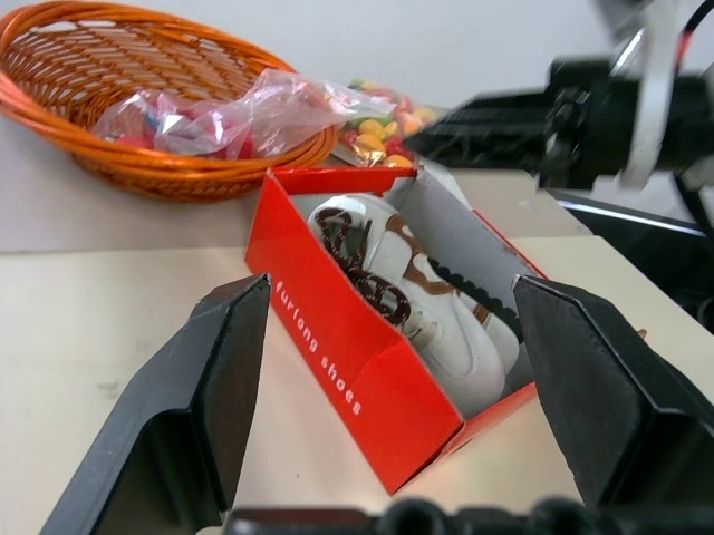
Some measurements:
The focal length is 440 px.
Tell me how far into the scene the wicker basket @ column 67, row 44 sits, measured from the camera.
roughly 14.2 in
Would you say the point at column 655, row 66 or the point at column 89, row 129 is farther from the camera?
the point at column 89, row 129
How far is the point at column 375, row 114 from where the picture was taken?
roughly 14.0 in
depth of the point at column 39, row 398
roughly 8.0 in
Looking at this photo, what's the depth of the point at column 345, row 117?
roughly 14.2 in
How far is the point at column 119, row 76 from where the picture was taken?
roughly 15.6 in
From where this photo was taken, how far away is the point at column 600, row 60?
roughly 8.0 in
